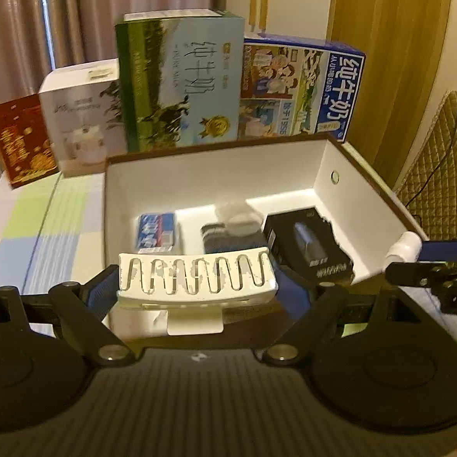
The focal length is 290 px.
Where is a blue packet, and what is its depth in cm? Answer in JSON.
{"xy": [157, 232], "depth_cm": 36.5}
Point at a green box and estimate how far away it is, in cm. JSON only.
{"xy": [183, 81], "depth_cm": 43.6}
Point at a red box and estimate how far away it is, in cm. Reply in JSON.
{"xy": [21, 139], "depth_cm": 43.6}
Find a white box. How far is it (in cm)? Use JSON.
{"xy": [81, 120], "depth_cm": 43.9}
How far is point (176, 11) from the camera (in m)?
0.415
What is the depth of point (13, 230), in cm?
40.8
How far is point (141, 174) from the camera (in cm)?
38.7
